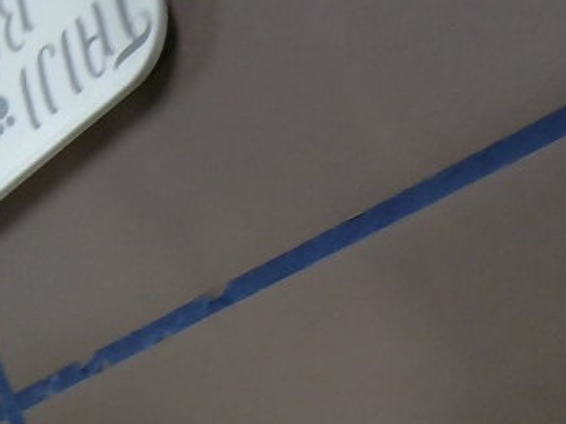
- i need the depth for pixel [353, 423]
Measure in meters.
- 0.309 meters.
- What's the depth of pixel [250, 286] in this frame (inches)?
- 12.9 inches.
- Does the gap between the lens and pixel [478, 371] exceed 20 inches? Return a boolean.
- False
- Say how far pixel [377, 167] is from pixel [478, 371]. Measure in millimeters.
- 91 millimeters.
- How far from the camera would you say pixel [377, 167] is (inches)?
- 11.9 inches.
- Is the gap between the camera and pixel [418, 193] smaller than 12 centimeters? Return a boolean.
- False
